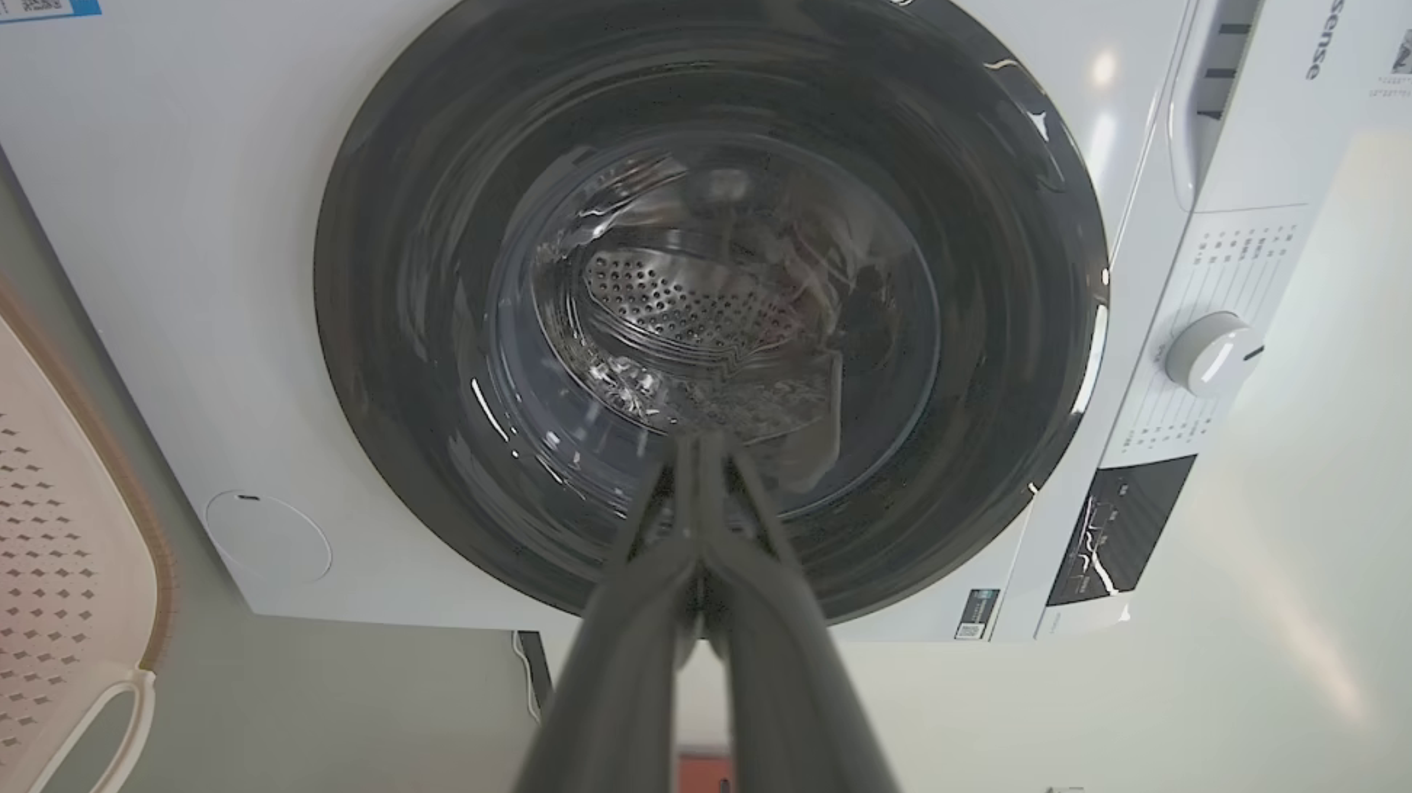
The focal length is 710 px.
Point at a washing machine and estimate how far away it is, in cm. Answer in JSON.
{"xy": [551, 154], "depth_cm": 41.1}
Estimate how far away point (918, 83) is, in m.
0.359
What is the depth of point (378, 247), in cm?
42.6
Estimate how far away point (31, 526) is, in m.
0.423
